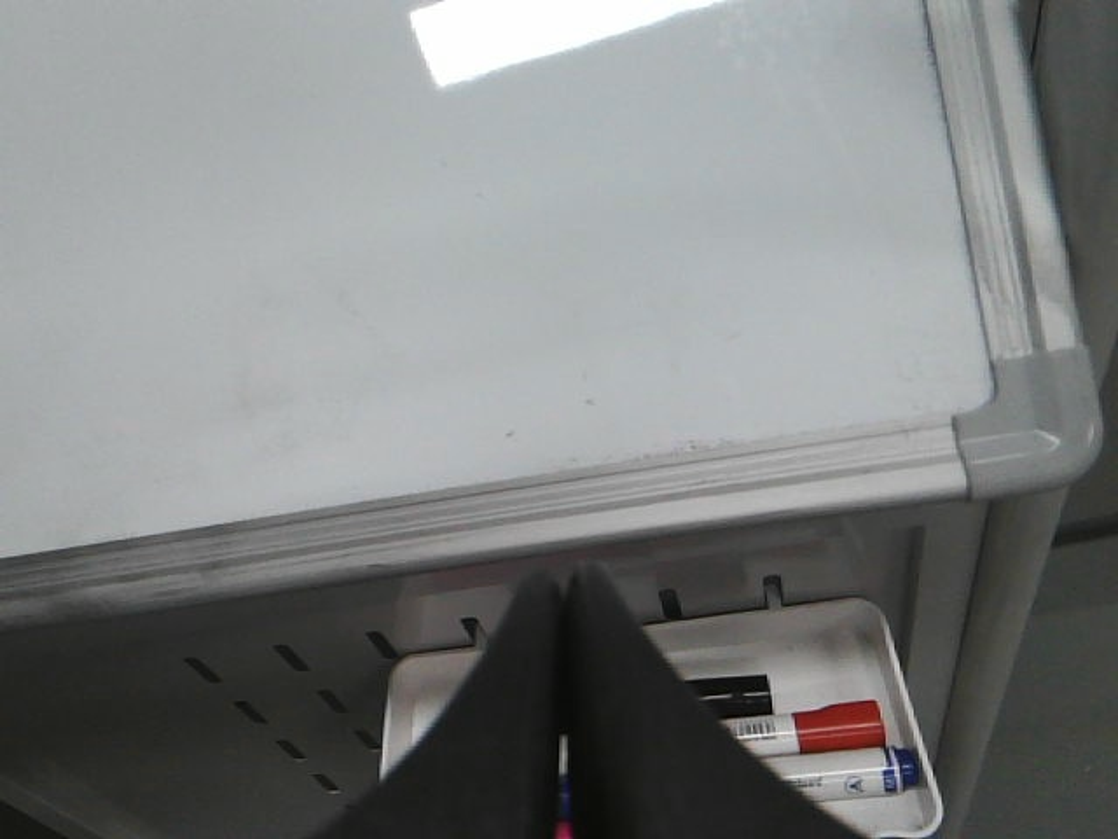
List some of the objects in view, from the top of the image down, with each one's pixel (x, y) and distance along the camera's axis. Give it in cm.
- whiteboard: [255, 261], 23.4 cm
- white plastic tray: [818, 654], 33.7 cm
- black marker: [746, 694], 32.9 cm
- red marker: [842, 726], 31.3 cm
- blue marker: [844, 775], 30.2 cm

